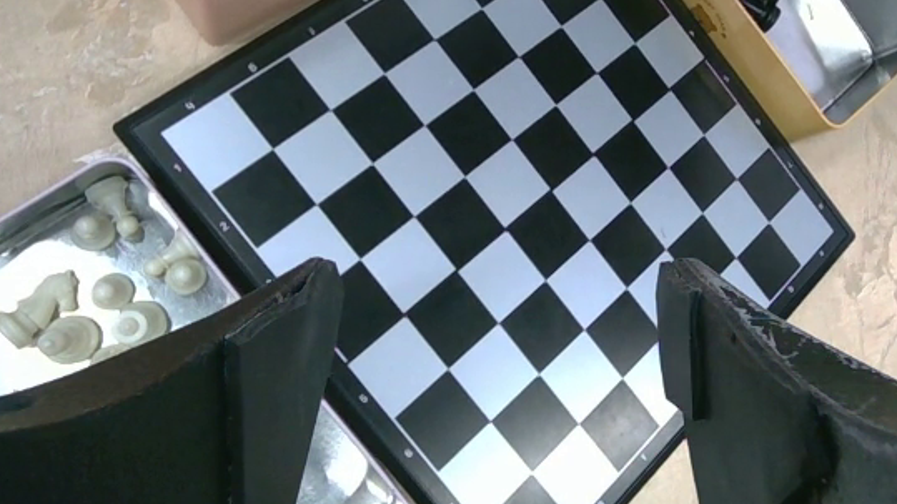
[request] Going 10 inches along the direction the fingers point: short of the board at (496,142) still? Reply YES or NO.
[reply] NO
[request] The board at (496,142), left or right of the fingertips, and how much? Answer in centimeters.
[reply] From here, 1.6 centimeters left.
